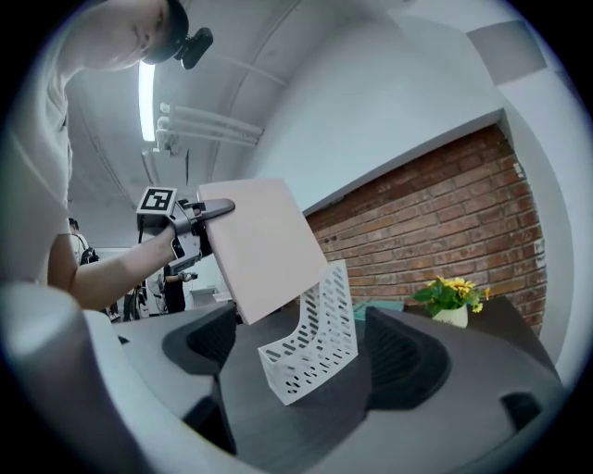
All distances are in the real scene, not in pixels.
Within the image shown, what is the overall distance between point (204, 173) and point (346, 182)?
3.293 m

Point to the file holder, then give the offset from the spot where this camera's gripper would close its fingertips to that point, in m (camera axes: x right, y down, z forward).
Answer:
(316, 344), offset (0.049, 0.205, 0.178)

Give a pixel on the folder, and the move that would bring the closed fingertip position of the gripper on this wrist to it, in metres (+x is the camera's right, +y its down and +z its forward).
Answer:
(264, 255), offset (-0.066, -0.013, 0.184)

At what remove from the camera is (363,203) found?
2.464 ft

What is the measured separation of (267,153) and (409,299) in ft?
6.025

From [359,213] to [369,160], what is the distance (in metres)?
0.302

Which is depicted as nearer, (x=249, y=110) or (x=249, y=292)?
(x=249, y=292)

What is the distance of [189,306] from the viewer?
363.4 cm

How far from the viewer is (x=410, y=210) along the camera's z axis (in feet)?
1.825

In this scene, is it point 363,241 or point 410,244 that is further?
point 363,241

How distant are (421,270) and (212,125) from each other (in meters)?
2.451

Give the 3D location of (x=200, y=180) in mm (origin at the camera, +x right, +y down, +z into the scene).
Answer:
(-2363, -1354, 2813)

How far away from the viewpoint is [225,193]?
0.298 m

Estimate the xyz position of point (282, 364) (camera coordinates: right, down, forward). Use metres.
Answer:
(-0.036, 0.270, 0.234)

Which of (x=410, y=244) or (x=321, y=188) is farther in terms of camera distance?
(x=321, y=188)

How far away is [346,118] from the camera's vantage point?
657 mm

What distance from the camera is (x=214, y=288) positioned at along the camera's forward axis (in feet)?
13.713

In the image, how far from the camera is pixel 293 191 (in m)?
1.073

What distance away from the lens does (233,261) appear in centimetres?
25.7
